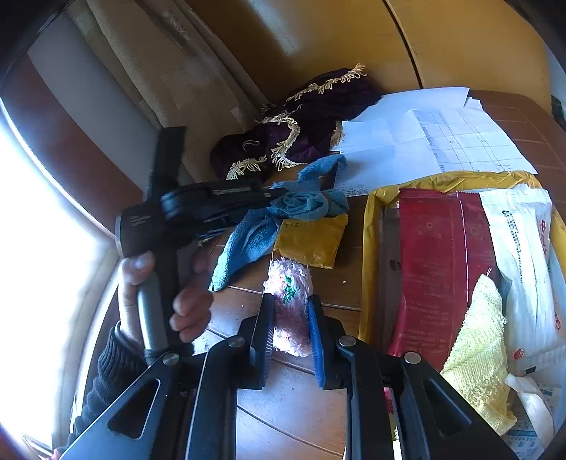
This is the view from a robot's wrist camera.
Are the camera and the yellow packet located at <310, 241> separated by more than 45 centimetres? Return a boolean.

false

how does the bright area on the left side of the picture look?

overexposed, washed-out white

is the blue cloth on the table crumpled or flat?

crumpled

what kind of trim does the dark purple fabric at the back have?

gold braided trim

